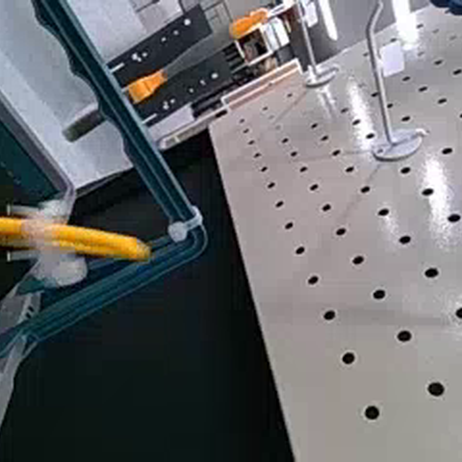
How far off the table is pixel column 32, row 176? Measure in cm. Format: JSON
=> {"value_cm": 10.0}
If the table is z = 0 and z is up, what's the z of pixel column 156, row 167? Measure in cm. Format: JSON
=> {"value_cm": 11.9}
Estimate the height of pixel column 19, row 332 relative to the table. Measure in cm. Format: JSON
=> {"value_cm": 8.1}
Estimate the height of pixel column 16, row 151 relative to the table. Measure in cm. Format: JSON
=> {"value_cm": 12.2}
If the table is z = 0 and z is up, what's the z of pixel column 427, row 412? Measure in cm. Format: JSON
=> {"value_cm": 0.0}
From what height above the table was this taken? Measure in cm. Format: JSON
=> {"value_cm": 19.2}
